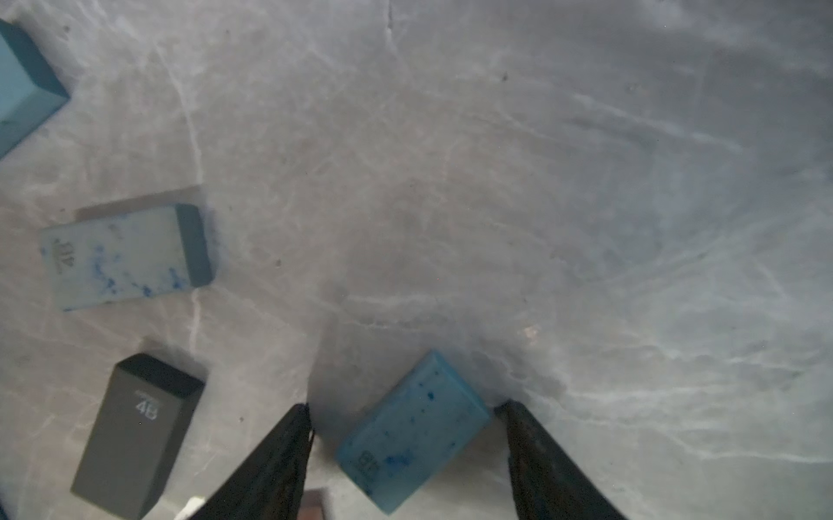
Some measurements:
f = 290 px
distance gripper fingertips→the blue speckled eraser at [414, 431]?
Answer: 0.6 centimeters
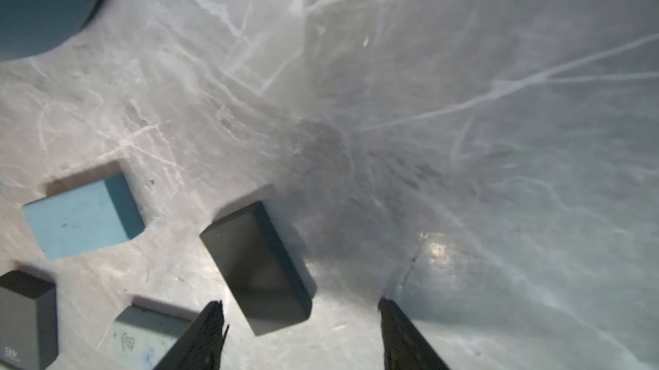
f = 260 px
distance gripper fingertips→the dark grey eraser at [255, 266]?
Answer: 2.4 centimeters
